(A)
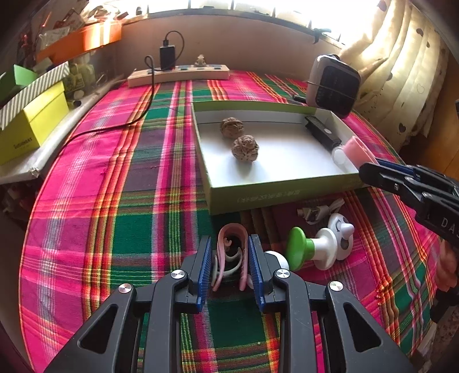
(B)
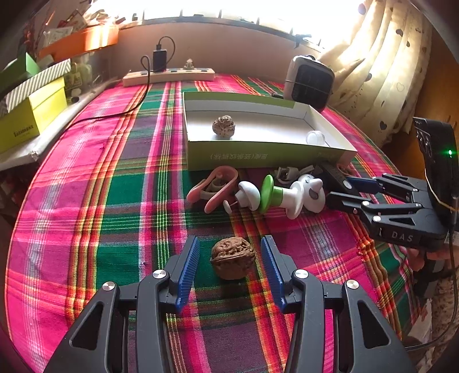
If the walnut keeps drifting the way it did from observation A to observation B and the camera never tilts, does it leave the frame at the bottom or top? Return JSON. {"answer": "bottom"}
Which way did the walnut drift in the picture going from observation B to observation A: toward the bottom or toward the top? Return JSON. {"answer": "toward the top"}
